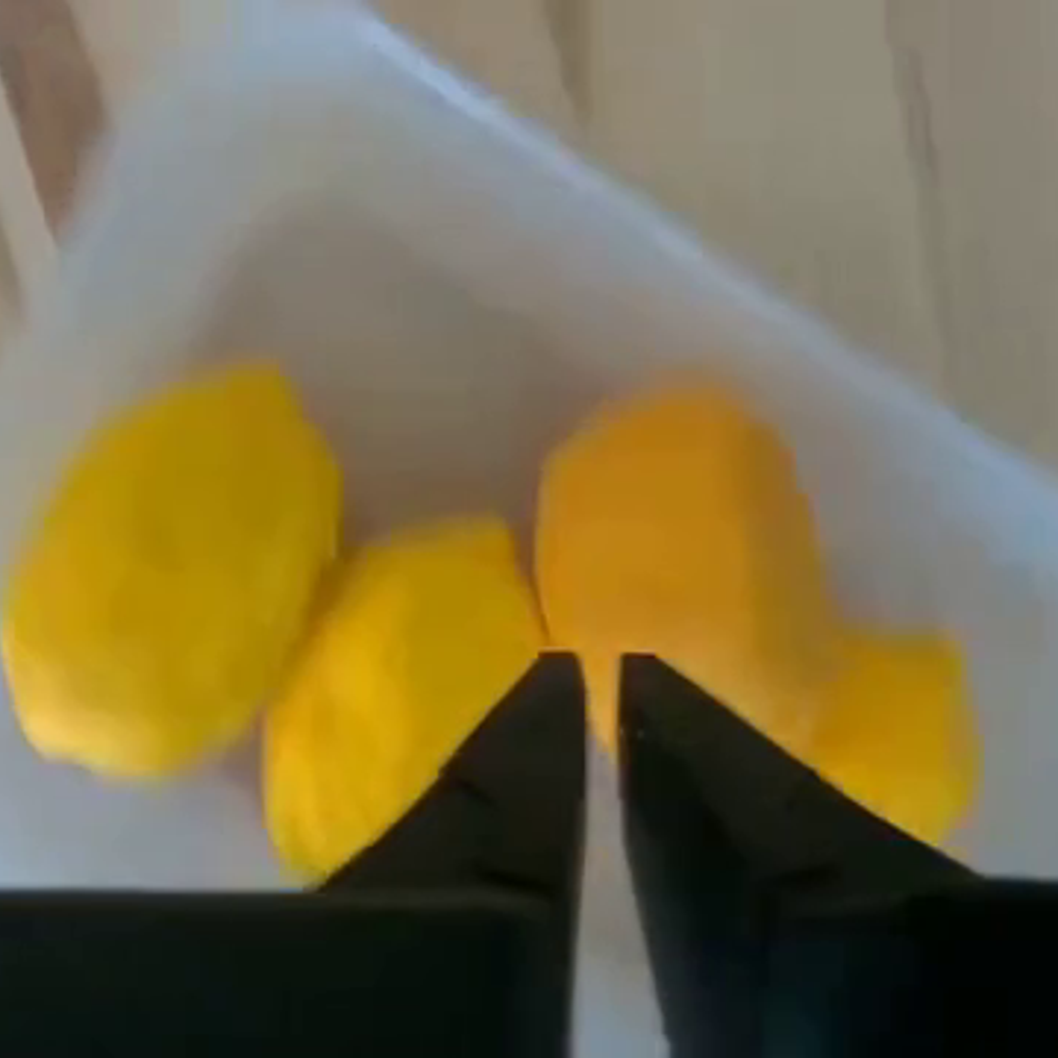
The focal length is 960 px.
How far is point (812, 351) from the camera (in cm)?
20.7
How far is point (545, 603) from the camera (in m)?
0.156
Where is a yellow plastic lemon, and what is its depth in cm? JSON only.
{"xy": [177, 553], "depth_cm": 14.0}
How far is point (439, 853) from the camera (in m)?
0.061
